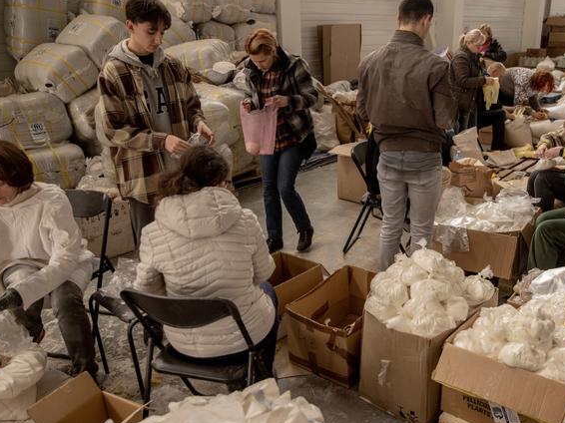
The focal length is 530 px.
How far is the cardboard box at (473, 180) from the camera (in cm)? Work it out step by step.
Endpoints: (450, 183), (492, 182)
Actual size ≈ 29.7 cm
Apparent size = √((492 - 450)² + (183 - 182)²) = 42 px
Distance from the camera = focal length · actual size / apparent size = 530 · 29.7 / 42 = 374.8 cm
